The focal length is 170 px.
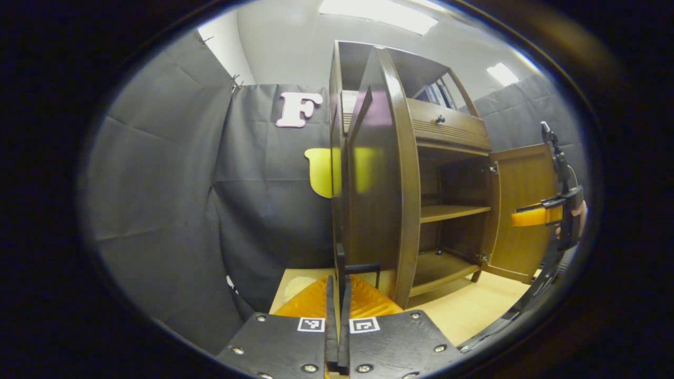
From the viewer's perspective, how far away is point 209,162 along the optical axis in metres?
0.740

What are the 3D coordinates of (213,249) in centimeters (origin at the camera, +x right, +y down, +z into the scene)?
(-63.7, 33.2, 66.1)

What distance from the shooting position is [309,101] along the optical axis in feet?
3.335

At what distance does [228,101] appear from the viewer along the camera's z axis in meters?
0.848

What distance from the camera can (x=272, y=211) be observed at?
3.013 ft

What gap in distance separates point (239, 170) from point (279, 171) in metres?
0.254

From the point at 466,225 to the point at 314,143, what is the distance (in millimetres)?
1011

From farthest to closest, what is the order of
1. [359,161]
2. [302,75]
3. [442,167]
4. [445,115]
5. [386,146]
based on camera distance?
1. [302,75]
2. [442,167]
3. [445,115]
4. [359,161]
5. [386,146]

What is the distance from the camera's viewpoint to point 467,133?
1.355ft

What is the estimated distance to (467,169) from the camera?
0.609 metres

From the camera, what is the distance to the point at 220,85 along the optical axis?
2.404ft

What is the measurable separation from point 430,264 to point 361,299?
0.774 metres

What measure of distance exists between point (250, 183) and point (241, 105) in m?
0.676

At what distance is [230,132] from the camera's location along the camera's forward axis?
87.9cm

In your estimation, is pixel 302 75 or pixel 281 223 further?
pixel 302 75

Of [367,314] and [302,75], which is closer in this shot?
[367,314]

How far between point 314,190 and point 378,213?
2.634 ft

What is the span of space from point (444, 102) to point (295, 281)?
3.763 feet

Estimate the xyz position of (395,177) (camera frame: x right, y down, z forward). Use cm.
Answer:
(5.5, -1.6, 14.9)

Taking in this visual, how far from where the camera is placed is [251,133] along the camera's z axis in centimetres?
91.9

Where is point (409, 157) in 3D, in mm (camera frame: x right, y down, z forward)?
(65, -36, 135)

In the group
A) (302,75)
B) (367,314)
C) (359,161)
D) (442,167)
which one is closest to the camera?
(367,314)

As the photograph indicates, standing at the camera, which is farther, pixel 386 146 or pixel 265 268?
pixel 265 268
